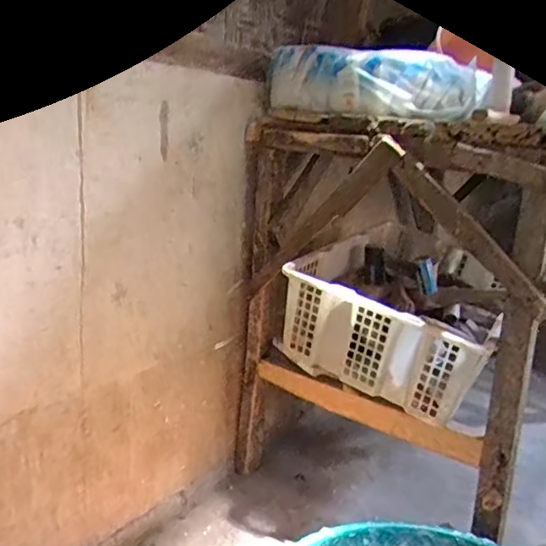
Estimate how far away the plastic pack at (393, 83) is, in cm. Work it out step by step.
Edges: (267, 74), (488, 90)
Real size ≈ 35.4 cm
Apparent size = √((488 − 267)² + (90 − 74)²) = 222 px
Focal length ≈ 570 px
Distance = focal length × real size / apparent size = 570 × 35.4 / 222 = 90.9 cm
